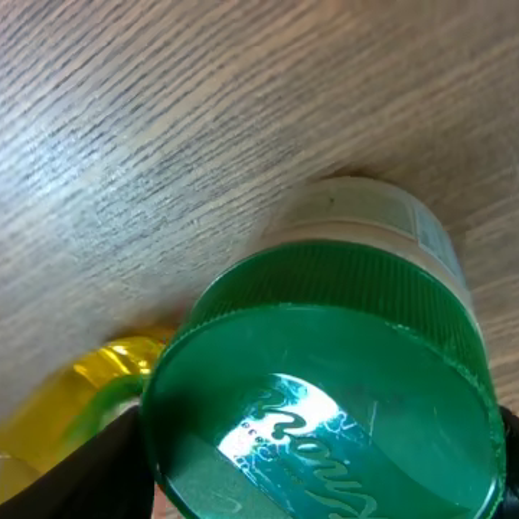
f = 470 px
Looking through the wrist camera, the vertical separation between the gripper's forward line and the green screw lid at pixel x=320, y=381 is 2 centimetres up.
